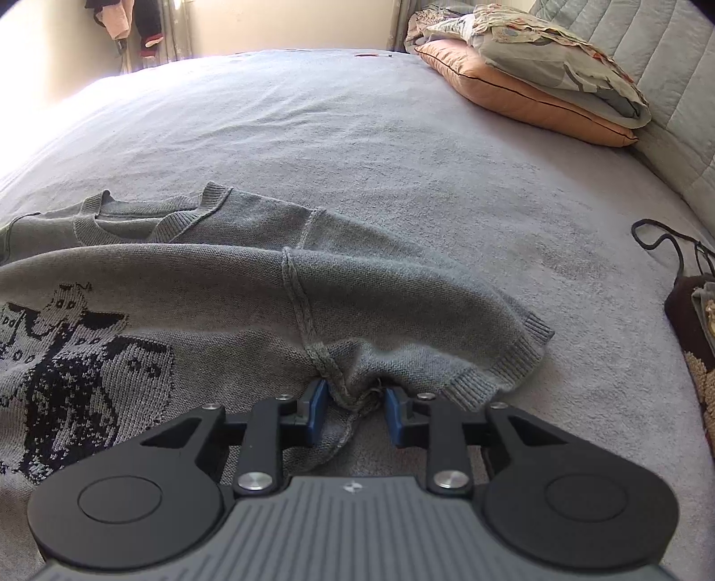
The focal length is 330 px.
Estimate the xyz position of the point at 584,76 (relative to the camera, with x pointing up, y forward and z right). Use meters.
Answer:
(0.404, 0.377, 0.413)

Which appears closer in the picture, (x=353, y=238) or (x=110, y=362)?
(x=110, y=362)

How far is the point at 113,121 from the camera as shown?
52.0 cm

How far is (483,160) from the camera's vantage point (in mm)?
354

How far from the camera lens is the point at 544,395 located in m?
0.163

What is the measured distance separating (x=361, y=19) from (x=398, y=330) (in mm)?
2406

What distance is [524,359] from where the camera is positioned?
15.5 cm

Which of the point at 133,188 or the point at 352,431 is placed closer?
the point at 352,431

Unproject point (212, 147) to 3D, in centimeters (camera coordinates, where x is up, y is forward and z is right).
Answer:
(19.9, 36.7, -18.0)

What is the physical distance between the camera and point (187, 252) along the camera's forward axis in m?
0.186

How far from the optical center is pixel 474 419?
8.8 cm

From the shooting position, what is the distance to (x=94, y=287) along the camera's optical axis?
7.80 inches

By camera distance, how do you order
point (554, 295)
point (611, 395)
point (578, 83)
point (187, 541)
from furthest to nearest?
1. point (578, 83)
2. point (554, 295)
3. point (611, 395)
4. point (187, 541)

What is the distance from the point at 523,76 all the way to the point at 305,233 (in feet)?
1.656

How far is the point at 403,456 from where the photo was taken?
140 millimetres

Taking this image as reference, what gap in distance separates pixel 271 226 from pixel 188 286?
0.081 meters

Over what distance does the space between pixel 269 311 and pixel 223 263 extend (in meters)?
0.040

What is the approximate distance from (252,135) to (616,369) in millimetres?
470

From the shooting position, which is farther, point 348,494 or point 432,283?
point 432,283

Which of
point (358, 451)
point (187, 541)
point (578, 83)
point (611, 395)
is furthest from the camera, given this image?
point (578, 83)

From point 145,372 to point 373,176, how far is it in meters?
0.260

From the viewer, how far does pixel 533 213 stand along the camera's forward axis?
0.285 meters

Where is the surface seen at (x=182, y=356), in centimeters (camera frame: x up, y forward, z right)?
(-2.9, 16.4, -9.3)
